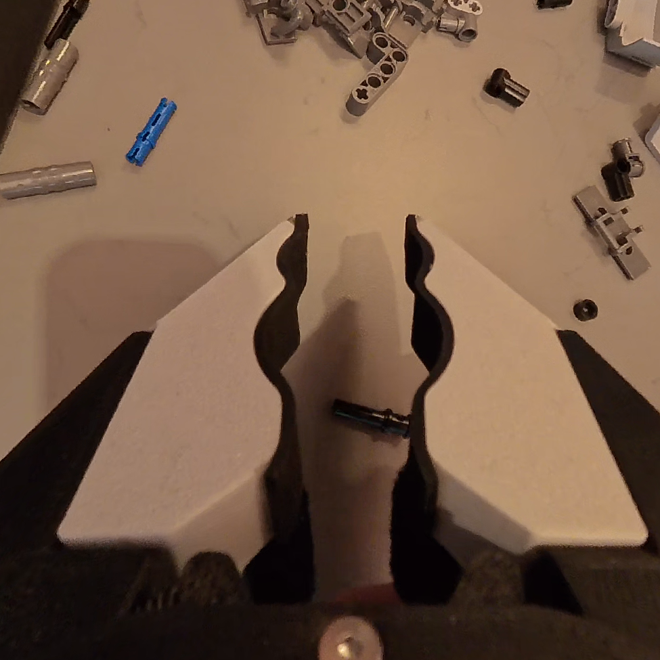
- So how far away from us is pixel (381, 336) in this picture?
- About 174 millimeters
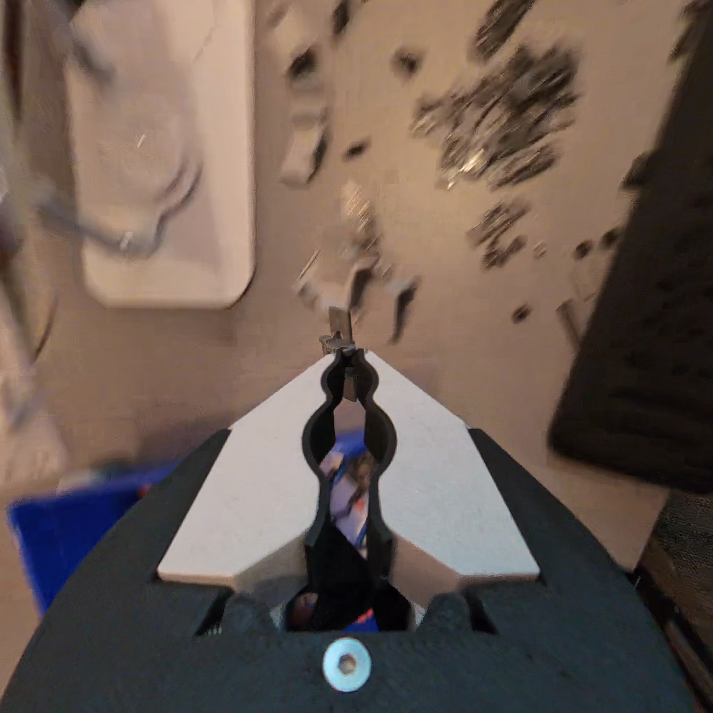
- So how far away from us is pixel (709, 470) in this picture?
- About 230 millimeters
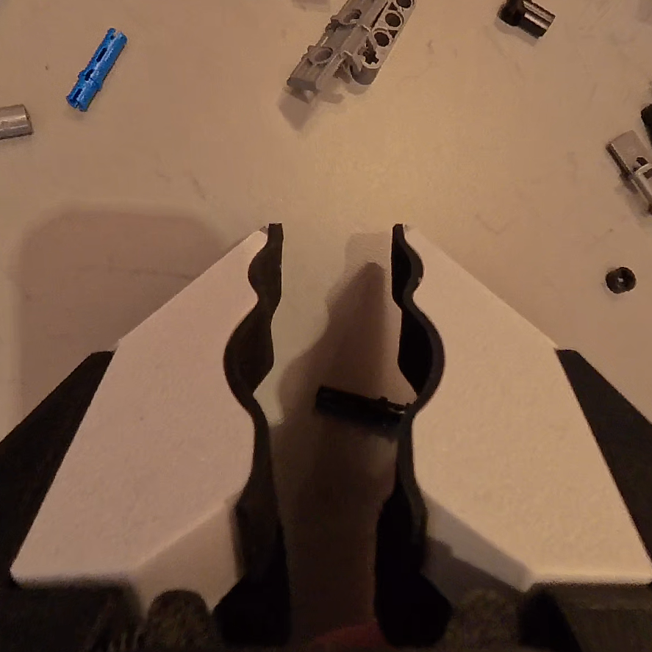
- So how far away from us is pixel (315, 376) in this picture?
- About 152 millimeters
